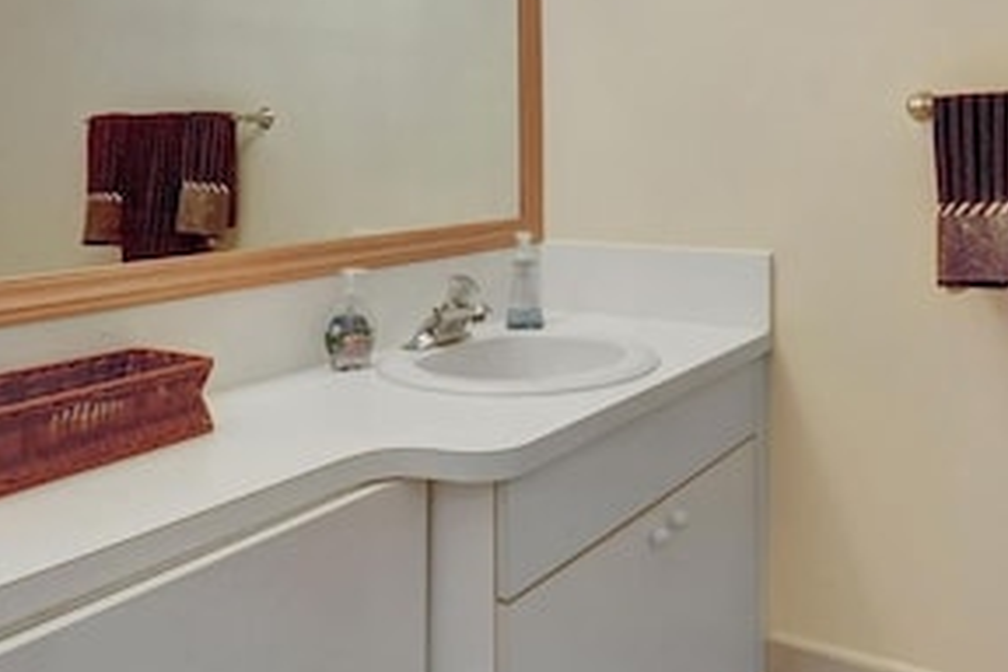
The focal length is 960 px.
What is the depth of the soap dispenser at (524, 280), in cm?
178.9
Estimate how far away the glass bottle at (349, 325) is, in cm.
148.1
